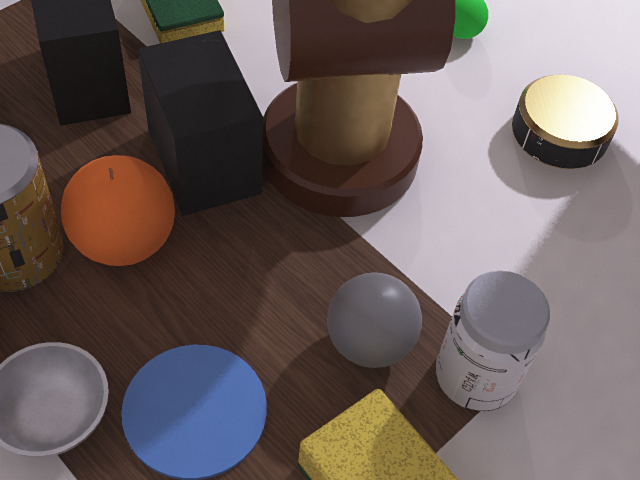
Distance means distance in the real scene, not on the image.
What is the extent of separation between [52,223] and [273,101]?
21.1cm

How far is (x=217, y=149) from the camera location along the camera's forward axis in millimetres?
670

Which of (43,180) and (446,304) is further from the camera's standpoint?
(446,304)

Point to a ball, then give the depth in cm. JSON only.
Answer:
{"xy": [374, 320], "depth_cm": 60.3}

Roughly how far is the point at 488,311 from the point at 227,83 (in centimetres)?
26.2

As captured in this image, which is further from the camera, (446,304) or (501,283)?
(446,304)

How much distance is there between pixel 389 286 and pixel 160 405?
17.7 centimetres

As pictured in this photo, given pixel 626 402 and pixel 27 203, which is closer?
pixel 27 203

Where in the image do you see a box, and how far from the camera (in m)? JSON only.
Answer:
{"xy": [202, 121], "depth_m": 0.653}

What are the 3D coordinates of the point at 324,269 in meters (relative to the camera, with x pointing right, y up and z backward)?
(0.003, -0.023, -0.698)

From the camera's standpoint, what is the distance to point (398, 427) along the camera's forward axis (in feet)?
1.925

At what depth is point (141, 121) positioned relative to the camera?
774 millimetres

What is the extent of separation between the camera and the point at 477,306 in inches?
22.48

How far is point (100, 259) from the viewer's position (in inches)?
25.72

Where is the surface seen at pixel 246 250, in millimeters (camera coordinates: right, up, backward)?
(-57, -8, -704)

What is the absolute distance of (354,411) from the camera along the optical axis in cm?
59.1

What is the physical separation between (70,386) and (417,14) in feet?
1.129

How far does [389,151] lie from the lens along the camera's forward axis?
2.380 feet

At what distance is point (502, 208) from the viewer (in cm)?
74.4
